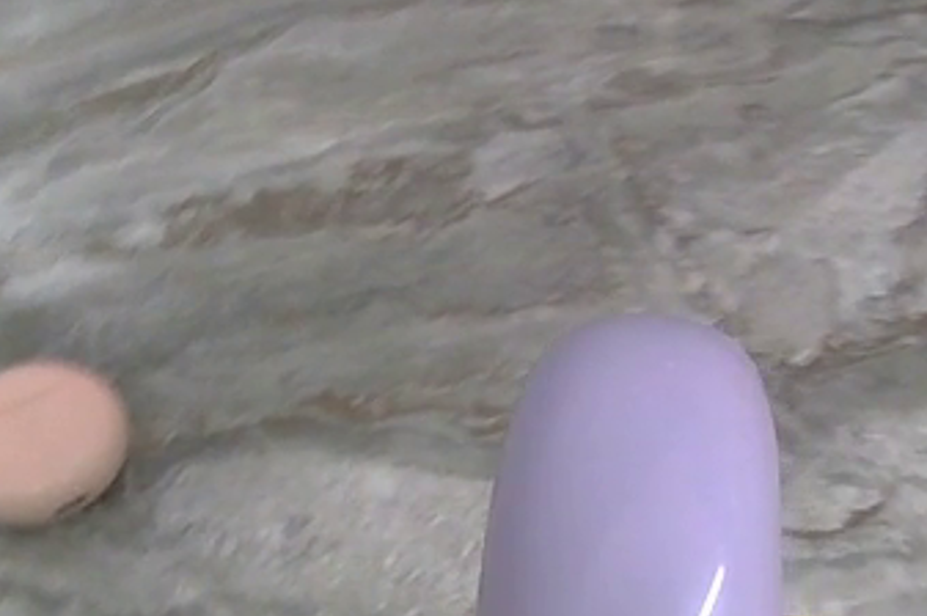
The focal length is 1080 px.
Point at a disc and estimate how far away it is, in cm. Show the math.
Location: (34, 441)
Edges: (2, 372), (67, 515)
Size in pixels = sqrt((67 - 2)^2 + (515 - 372)^2) = 157 px
Physical size ≈ 4.7 cm
Distance = focal length * physical size / size in pixels = 1080 * 4.7 / 157 = 32.3 cm
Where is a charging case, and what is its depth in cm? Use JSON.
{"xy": [628, 589], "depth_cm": 6.2}
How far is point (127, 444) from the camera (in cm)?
31.9
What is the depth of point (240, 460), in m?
0.33
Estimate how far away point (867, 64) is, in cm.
54.3
